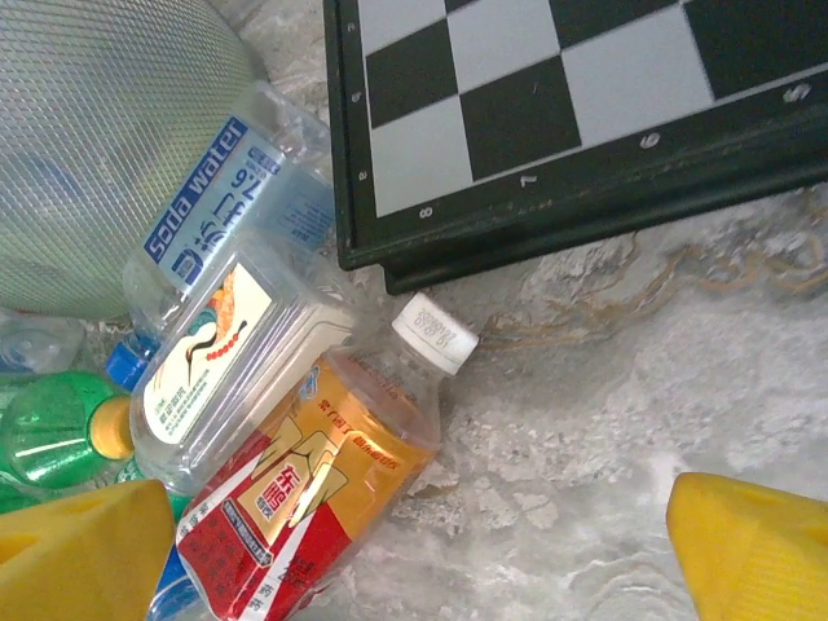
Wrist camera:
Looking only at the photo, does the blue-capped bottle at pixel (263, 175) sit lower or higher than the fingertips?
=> higher
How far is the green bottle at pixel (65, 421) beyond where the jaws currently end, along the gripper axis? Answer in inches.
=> 5.4
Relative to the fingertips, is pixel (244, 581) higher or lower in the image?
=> lower
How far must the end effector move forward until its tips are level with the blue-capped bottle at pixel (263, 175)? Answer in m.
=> 0.155
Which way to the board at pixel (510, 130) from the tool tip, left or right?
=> right
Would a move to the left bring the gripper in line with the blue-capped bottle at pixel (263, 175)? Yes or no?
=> yes
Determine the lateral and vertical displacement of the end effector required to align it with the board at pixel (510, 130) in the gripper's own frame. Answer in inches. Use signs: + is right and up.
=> [1.3, 2.1]
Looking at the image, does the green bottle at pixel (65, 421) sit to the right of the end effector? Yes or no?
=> no
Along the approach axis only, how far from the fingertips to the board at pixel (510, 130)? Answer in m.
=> 0.124
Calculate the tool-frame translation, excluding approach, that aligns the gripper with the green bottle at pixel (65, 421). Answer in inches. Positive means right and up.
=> [-7.0, -3.4]
